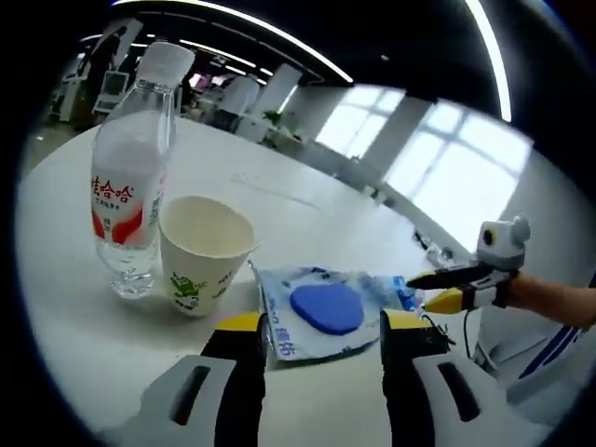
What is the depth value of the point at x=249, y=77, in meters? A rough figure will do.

1.84 m

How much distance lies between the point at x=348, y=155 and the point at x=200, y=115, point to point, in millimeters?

2649 mm

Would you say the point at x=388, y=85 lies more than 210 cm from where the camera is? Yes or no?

Yes

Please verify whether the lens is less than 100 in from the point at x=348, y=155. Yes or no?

No

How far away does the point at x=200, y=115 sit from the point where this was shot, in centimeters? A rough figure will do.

219 cm

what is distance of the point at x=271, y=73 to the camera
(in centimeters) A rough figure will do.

412 cm

